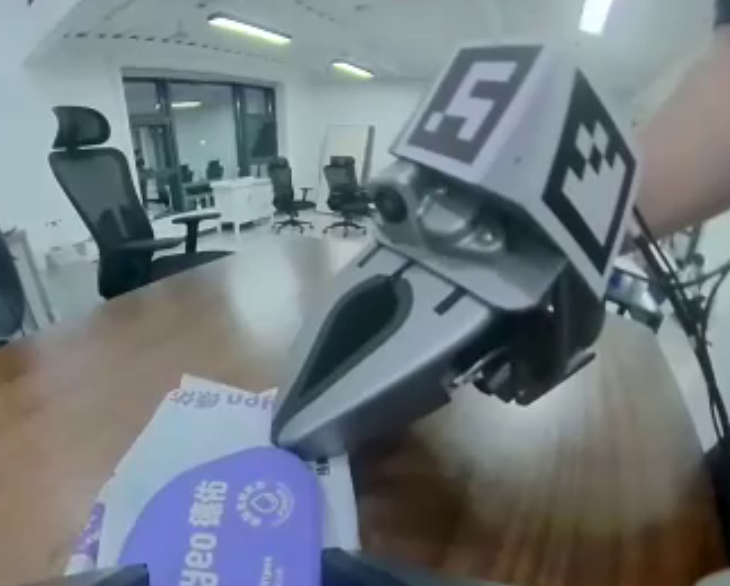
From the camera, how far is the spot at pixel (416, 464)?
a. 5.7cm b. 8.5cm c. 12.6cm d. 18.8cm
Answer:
d.
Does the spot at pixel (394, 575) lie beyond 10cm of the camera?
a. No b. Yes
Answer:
a.
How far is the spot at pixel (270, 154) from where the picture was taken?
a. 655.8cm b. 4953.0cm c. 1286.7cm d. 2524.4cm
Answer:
a.
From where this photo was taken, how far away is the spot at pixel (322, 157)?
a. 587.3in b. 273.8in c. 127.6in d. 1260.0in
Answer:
b.
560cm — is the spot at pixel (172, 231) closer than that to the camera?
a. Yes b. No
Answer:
a.
